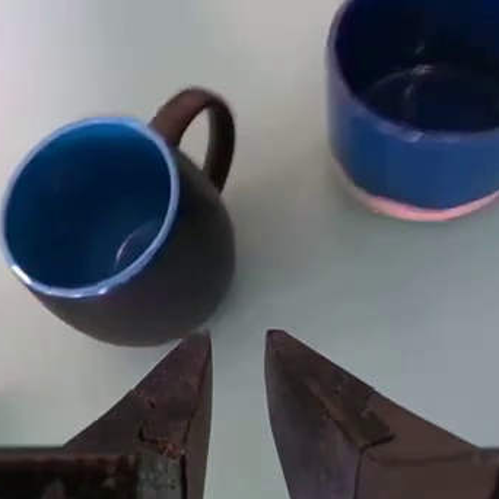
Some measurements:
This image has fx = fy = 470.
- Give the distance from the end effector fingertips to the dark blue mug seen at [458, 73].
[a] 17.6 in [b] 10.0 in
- b
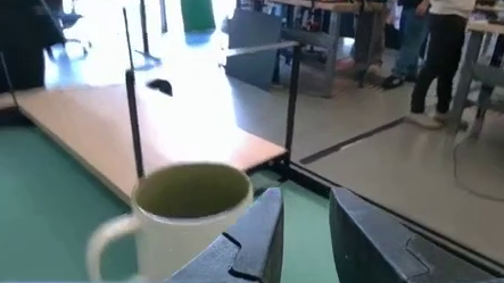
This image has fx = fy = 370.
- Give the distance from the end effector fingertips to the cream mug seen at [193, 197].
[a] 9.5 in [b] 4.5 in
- a
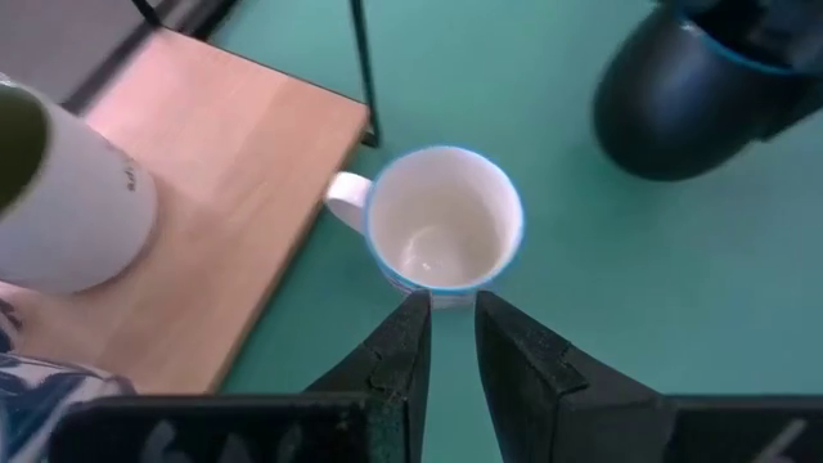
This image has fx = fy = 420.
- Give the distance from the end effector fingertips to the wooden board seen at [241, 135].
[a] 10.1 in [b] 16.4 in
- a
